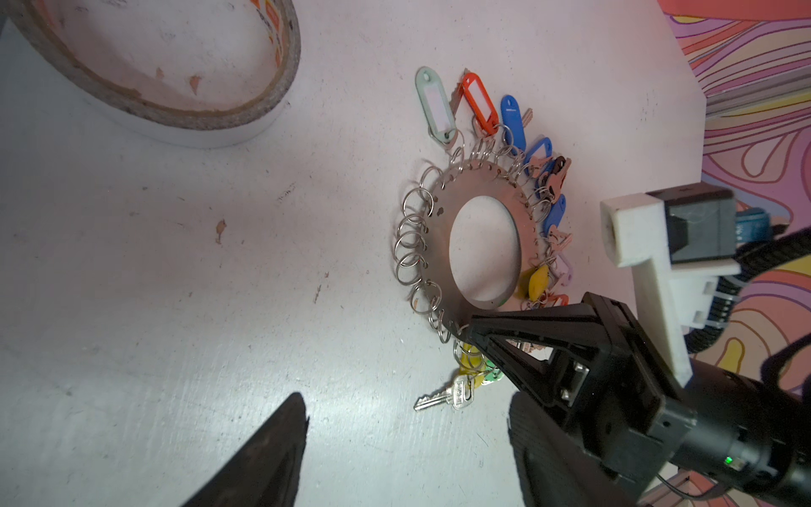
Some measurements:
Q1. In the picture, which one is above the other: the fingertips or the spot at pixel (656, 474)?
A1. The fingertips appear above the spot at pixel (656, 474) in the picture.

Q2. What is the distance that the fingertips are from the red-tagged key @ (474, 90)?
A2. Looks like 21.8cm.

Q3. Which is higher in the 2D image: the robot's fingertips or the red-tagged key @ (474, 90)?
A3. In the 2D image, the red-tagged key @ (474, 90) appears higher than the robot's fingertips.

